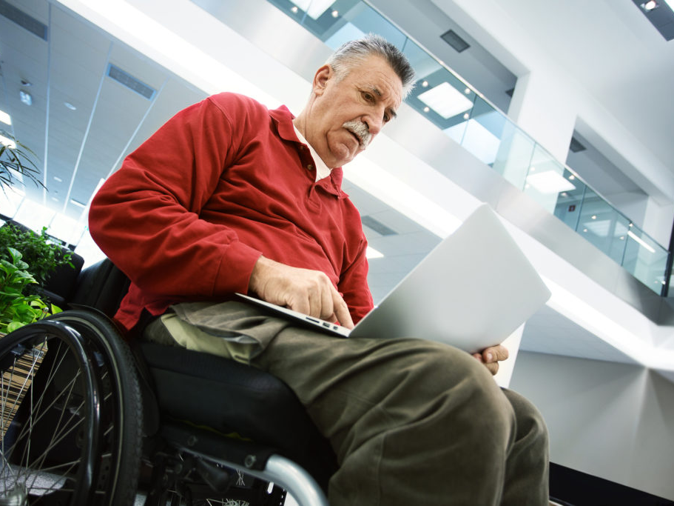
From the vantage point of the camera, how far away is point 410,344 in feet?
1.74

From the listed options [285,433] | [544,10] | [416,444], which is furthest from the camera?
[544,10]

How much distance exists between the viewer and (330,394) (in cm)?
55

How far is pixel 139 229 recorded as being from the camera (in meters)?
0.69

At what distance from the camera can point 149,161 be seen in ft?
2.51

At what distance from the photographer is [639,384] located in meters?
7.34

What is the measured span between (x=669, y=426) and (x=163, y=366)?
9119 millimetres

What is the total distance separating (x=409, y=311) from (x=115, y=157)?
7.22 m

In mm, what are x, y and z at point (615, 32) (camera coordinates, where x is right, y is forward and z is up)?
(3828, 6404, 3028)

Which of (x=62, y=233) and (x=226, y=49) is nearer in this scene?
(x=226, y=49)

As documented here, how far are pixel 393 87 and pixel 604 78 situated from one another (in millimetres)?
7437

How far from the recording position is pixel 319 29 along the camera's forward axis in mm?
4044

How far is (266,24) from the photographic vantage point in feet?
12.6

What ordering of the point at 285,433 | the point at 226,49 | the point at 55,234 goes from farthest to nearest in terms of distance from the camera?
the point at 55,234, the point at 226,49, the point at 285,433

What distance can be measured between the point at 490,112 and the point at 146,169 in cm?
528

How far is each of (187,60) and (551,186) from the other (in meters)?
4.58

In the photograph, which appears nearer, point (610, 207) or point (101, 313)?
point (101, 313)

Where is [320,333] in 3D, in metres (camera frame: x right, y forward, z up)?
(-0.02, 0.64, -0.11)

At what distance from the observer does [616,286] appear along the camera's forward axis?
659cm

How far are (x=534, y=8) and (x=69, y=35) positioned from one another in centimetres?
580

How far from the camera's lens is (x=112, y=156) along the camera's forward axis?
267 inches

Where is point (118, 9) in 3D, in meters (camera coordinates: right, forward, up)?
(-1.75, 3.59, 1.95)

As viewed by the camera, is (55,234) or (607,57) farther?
(55,234)
